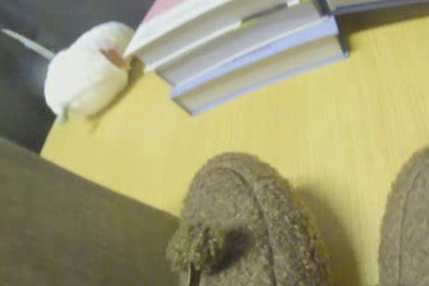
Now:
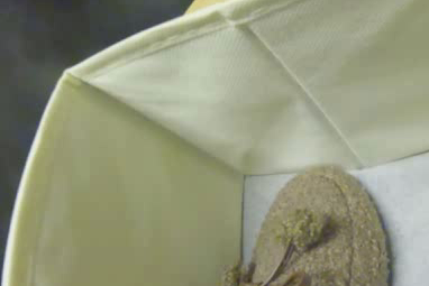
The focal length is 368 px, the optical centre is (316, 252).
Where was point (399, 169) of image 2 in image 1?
hidden
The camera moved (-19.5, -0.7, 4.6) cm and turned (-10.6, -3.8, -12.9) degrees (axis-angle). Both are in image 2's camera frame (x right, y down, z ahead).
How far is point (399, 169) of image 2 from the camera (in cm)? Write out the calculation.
Same point in image 1: hidden, so can't triangulate
Depth ≈ 22.7 cm
